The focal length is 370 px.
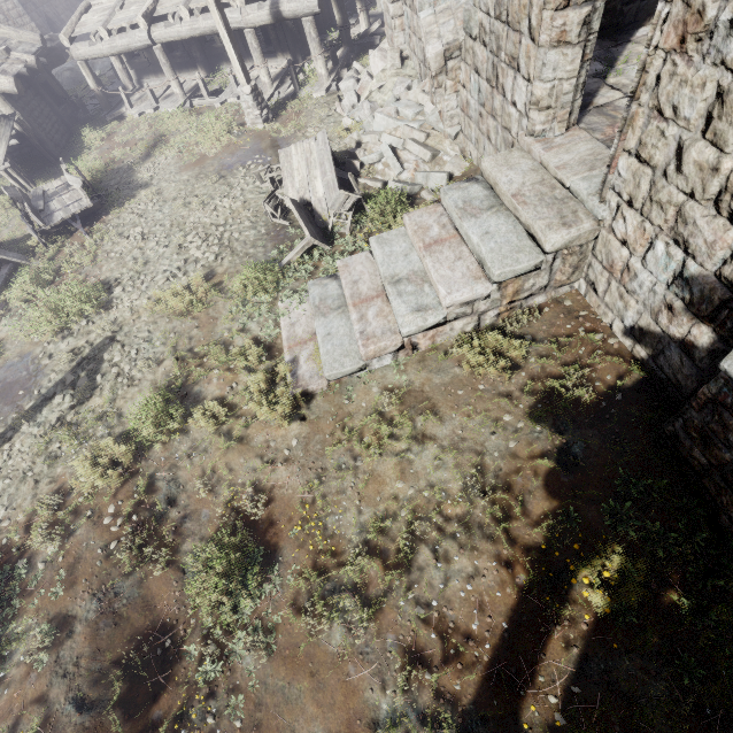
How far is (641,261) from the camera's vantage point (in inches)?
176

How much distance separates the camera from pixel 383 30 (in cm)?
1520

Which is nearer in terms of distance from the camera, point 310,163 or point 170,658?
point 170,658

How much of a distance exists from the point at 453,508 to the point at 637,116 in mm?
5028

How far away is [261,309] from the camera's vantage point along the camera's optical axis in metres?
7.78

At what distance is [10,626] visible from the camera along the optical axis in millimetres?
5274

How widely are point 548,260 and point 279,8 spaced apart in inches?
531

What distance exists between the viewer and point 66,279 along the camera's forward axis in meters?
10.2

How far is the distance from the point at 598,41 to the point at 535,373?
7400mm

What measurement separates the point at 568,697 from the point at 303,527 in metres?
3.69

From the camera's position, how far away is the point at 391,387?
6.20 metres

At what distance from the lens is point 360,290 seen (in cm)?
678

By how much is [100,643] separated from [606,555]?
6699mm

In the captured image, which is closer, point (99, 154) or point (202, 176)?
point (202, 176)

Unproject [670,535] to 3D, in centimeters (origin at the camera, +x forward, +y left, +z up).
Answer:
(399, -329, -184)

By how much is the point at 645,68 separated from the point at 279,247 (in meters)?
7.22

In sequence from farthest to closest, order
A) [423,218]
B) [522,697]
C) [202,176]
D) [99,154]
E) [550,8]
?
[99,154] > [202,176] > [423,218] > [550,8] > [522,697]

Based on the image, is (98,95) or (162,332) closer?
(162,332)

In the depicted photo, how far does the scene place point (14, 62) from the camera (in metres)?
14.6

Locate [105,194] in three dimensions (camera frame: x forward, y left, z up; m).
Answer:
(12.60, 8.97, 5.90)

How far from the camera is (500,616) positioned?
4.28 meters

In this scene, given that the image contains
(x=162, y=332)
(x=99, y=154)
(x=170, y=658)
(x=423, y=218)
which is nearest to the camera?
(x=170, y=658)

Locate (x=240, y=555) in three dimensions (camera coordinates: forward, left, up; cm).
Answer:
(557, 191, -286)
